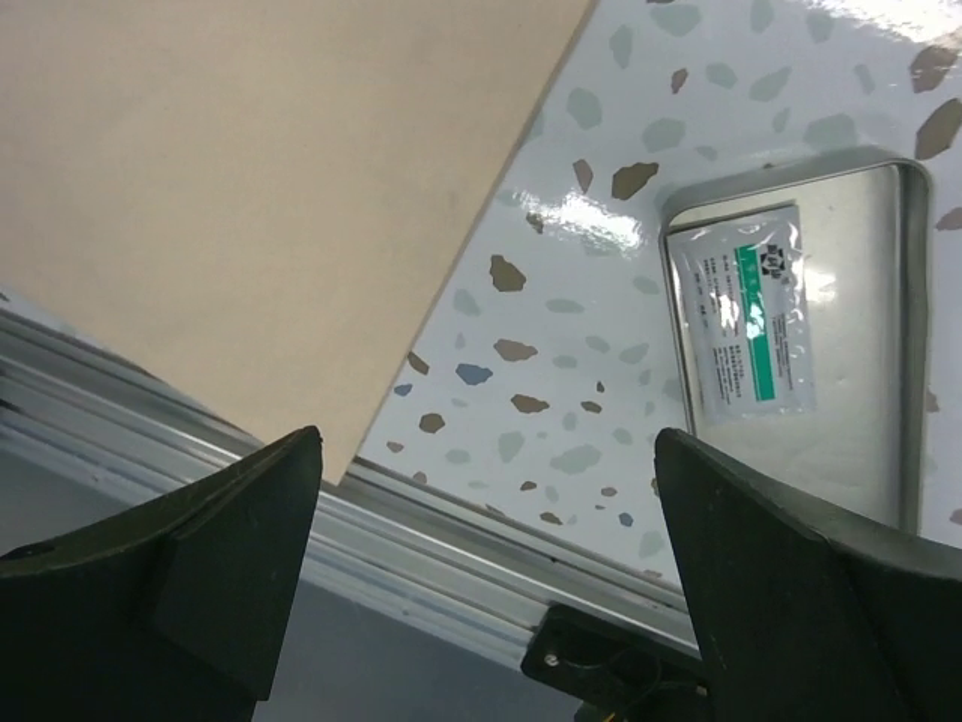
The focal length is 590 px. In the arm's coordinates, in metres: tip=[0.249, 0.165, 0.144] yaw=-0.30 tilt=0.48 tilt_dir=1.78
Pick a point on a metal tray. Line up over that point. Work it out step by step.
Metal tray: at (850, 452)
Where the gripper would land: (563, 280)
Error right in the image ≈ 0.136 m
Error up in the image ≈ -0.072 m
Image right, in the arm's axes = (cos(yaw), sin(yaw)) = (cos(-0.30), sin(-0.30)) = (0.955, -0.296)
Image up, in the arm's axes = (-sin(yaw), cos(yaw)) = (0.296, 0.955)
Move = error right * image right + error up * image up = 0.136 * (0.955, -0.296) + (-0.072) * (0.296, 0.955) = (0.109, -0.109) m
New position = tip + move = (0.249, 0.165) + (0.109, -0.109) = (0.358, 0.056) m
Distance to move = sqrt(0.109^2 + (-0.109)^2) = 0.154 m
Lined up before the move (within 0.02 m)? 0.154 >= 0.02, so no
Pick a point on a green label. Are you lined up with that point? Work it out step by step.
Green label: at (746, 259)
Where the gripper would land: (563, 280)
Error right in the image ≈ 0.073 m
Error up in the image ≈ 0.017 m
Image right, in the arm's axes = (cos(yaw), sin(yaw)) = (cos(-0.30), sin(-0.30)) = (0.955, -0.296)
Image up, in the arm's axes = (-sin(yaw), cos(yaw)) = (0.296, 0.955)
Move = error right * image right + error up * image up = 0.073 * (0.955, -0.296) + 0.017 * (0.296, 0.955) = (0.075, -0.005) m
New position = tip + move = (0.249, 0.165) + (0.075, -0.005) = (0.324, 0.160) m
Distance to move = sqrt(0.075^2 + (-0.005)^2) = 0.075 m
Lined up (within 0.02 m)? 0.075 >= 0.02, so no
